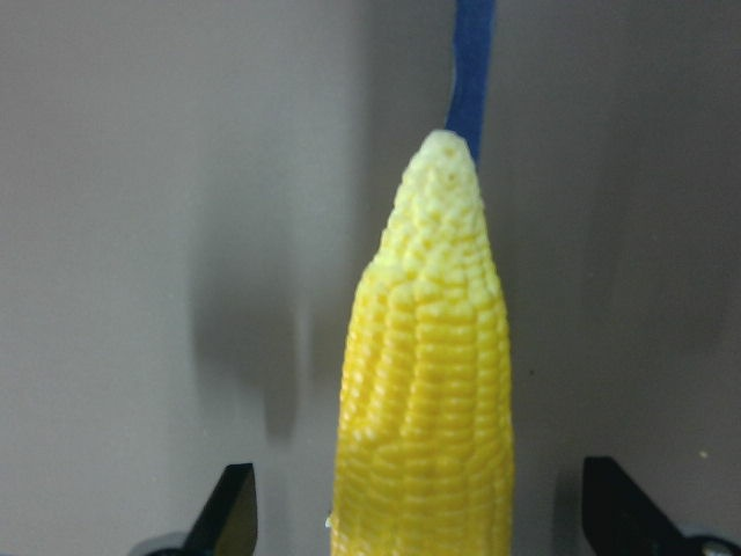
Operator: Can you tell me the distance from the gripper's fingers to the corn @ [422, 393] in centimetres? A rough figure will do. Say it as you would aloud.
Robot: six centimetres
